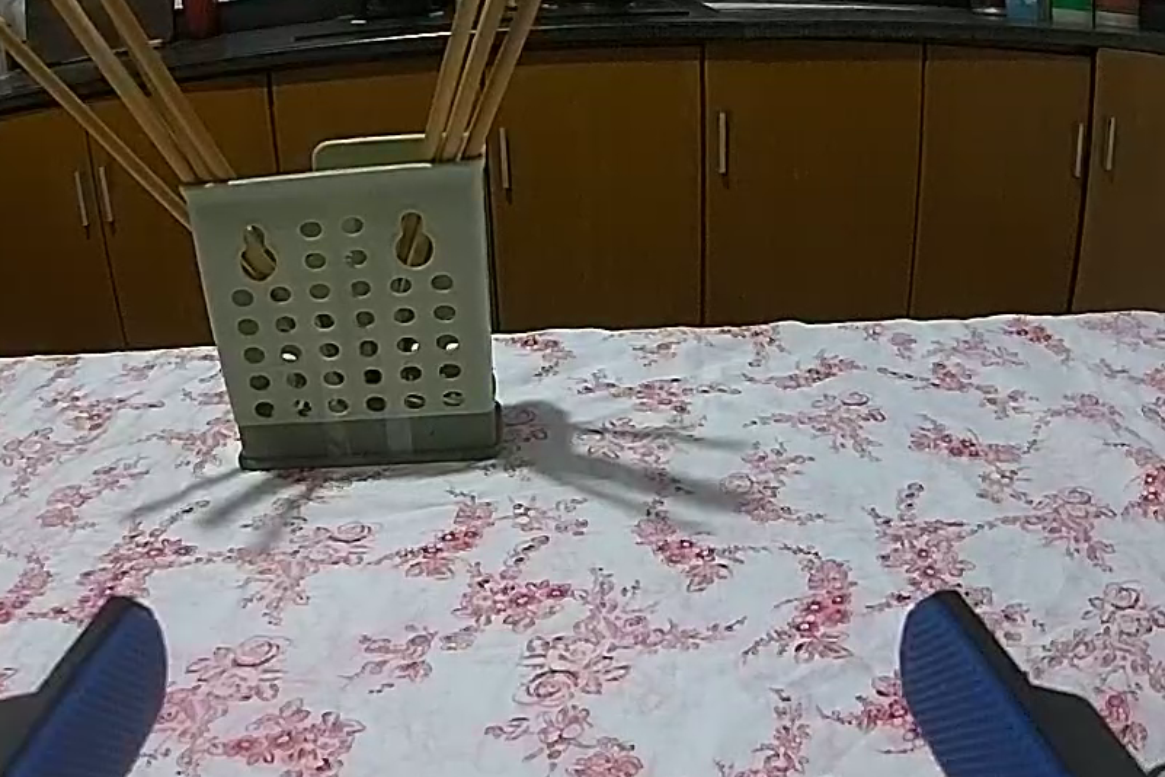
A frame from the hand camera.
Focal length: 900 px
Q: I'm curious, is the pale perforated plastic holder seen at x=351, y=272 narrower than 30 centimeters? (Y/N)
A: Y.
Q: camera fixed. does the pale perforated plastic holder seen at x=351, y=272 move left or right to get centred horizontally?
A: Right.
